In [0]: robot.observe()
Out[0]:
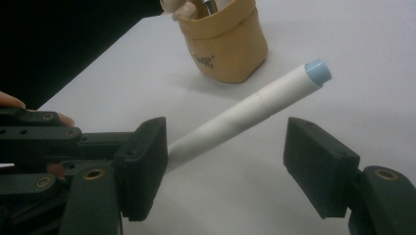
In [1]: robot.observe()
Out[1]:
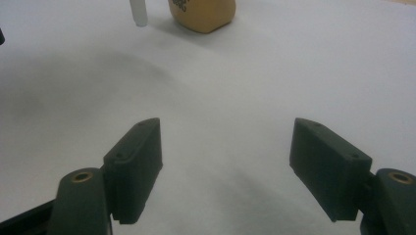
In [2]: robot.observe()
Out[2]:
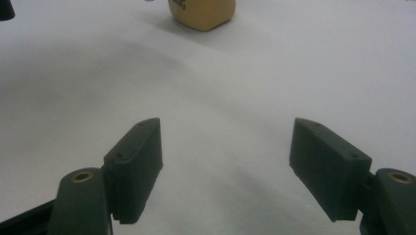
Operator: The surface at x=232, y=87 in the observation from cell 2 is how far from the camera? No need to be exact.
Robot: 19cm
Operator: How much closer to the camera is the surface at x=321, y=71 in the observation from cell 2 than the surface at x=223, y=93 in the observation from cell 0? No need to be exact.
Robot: 3cm
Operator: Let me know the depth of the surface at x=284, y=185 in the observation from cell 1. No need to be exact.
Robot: 13cm
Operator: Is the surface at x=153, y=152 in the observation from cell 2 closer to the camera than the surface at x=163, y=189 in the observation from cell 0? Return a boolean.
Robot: True
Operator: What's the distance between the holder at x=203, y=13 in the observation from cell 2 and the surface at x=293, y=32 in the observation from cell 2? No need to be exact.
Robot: 10cm
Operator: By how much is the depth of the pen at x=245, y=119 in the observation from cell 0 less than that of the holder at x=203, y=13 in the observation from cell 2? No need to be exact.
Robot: 14cm
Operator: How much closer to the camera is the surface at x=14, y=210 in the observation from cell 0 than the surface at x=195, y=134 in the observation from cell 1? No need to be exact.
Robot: 7cm
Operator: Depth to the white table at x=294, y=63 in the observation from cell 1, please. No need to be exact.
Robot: 21cm
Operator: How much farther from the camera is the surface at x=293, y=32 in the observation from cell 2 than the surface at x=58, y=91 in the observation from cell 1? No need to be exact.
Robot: 3cm
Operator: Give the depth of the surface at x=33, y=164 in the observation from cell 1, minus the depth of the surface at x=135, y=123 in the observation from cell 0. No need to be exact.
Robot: -11cm
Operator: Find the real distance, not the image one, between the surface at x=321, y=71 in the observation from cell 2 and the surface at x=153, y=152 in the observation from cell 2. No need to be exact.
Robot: 17cm
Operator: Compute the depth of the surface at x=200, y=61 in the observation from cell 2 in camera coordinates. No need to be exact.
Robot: 22cm
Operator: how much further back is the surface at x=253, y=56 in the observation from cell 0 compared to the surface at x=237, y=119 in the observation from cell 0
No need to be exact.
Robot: 12cm
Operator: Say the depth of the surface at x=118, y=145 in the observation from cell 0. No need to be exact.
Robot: 11cm
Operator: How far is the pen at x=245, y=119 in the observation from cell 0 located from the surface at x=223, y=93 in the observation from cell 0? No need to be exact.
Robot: 13cm
